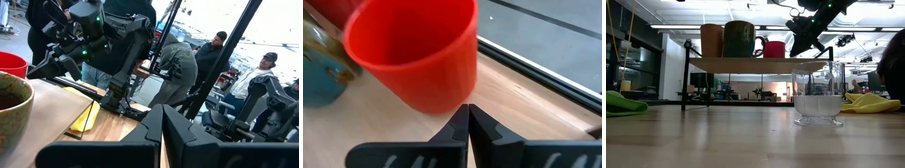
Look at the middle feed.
Question: Depth-wise, pixel column 323, row 108 or pixel column 401, row 129: which comes first?
Answer: pixel column 401, row 129

Question: Depth-wise, pixel column 359, row 104 or pixel column 588, row 7: which comes first?
Answer: pixel column 359, row 104

Question: Depth-wise, pixel column 594, row 42 or pixel column 547, row 85: which comes first?
Answer: pixel column 547, row 85

Question: In the actual world, pixel column 359, row 104 is how far from pixel column 588, row 7?
Answer: 229.5 centimeters

Question: How distant is pixel column 594, row 42 from pixel column 323, row 108?
Answer: 198.5 centimeters

Question: Pixel column 547, row 85 is how far from pixel column 378, row 140?
Answer: 36.4 centimeters

Question: Pixel column 378, row 140: less than 10 centimeters from camera?
Answer: no

